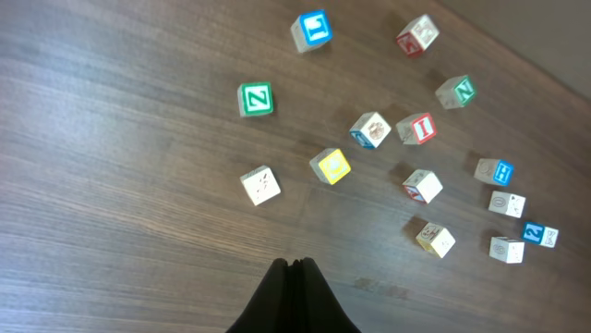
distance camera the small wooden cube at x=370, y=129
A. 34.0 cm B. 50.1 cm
A
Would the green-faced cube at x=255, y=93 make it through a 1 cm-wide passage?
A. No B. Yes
A
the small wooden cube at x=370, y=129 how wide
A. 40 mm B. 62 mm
A
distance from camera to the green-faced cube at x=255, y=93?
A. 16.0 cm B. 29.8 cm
B
